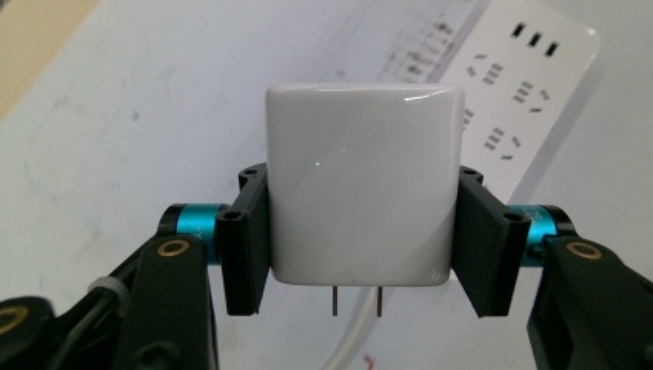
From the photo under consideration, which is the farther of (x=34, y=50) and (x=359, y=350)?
(x=34, y=50)

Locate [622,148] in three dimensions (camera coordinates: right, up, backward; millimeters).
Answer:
(234, 29, -262)

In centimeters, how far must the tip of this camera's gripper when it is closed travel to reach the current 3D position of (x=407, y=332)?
17.6

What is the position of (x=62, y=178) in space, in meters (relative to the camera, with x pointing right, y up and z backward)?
(-0.215, 0.006, -0.269)

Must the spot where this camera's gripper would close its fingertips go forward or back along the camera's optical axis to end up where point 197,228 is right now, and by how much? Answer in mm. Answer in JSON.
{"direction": "back", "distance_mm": 40}

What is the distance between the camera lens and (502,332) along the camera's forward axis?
0.807 feet

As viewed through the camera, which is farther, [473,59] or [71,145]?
[71,145]

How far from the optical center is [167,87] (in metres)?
0.28

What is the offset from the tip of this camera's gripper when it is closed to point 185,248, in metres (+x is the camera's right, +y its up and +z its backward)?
(-0.038, -0.005, 0.046)

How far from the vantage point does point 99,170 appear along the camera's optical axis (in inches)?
10.60

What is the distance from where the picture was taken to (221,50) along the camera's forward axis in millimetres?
281

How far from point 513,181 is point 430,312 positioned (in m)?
0.11

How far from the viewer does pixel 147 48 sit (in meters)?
0.28

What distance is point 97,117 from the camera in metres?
0.28

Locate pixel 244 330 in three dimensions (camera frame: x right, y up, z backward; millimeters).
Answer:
(-62, -109, -251)

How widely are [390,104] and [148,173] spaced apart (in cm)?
25.1

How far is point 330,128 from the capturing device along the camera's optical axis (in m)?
0.07

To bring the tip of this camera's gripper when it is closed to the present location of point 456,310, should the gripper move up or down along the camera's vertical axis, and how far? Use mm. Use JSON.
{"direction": "down", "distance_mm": 86}

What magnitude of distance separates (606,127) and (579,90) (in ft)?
0.12

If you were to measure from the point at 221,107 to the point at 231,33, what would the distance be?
0.07 meters

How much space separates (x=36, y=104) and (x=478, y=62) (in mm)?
357

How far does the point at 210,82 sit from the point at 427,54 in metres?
0.18

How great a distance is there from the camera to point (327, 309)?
25.1cm

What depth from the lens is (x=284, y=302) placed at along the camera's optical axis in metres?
0.25

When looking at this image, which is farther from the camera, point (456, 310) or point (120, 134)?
point (120, 134)
